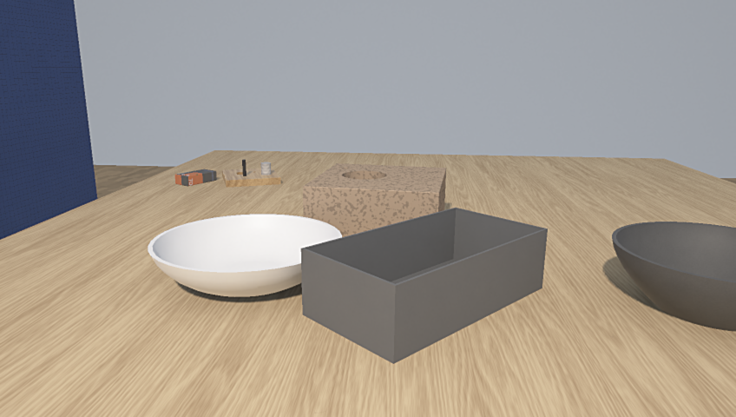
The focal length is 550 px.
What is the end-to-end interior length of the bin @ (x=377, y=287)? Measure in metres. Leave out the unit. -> 0.153
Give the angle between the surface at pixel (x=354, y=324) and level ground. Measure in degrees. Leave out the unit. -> 90
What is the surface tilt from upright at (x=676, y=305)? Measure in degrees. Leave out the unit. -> 42
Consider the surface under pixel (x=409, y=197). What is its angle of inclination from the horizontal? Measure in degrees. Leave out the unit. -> 90
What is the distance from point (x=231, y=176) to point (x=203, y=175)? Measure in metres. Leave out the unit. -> 0.039
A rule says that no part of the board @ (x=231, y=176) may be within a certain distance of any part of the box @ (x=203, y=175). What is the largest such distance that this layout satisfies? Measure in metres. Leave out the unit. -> 0.009
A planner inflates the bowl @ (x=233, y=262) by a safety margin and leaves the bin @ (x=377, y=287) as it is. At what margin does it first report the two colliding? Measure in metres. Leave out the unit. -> 0.006
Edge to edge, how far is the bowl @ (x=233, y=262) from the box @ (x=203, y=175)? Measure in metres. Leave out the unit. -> 0.294
